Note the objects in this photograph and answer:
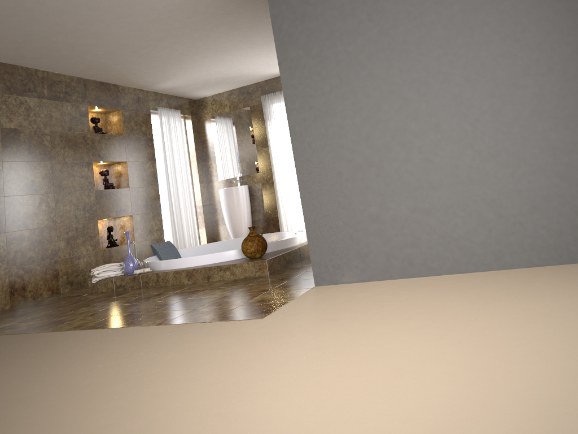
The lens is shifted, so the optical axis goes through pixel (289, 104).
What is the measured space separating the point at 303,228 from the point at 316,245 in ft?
13.7

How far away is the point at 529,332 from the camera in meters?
1.66

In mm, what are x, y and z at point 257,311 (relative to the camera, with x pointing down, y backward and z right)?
(1142, -2695, -173)

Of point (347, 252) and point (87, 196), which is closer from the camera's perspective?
point (347, 252)

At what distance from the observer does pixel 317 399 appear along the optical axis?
1408mm

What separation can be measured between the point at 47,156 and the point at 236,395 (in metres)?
4.69

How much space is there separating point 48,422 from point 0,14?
356 centimetres

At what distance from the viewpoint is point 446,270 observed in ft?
9.31

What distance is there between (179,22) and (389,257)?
3165 mm

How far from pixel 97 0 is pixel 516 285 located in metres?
3.75

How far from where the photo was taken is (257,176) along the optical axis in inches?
304

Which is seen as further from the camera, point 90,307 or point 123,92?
point 123,92

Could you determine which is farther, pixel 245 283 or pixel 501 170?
pixel 245 283

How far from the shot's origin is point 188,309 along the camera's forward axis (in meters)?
3.08

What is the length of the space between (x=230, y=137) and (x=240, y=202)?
114 cm

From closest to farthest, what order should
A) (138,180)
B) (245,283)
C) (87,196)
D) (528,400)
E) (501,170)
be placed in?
(528,400) → (501,170) → (245,283) → (87,196) → (138,180)

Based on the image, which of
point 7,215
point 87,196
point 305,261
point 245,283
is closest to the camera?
point 245,283

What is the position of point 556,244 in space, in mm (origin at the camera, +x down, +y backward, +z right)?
(752, -2618, 1434)

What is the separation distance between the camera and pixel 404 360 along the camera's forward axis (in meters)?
1.59

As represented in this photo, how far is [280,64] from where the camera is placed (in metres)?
3.44

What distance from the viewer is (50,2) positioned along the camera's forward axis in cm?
410

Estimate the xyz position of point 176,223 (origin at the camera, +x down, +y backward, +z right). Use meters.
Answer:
(1.73, -7.12, -1.64)

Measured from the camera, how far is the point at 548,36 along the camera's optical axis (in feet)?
8.99
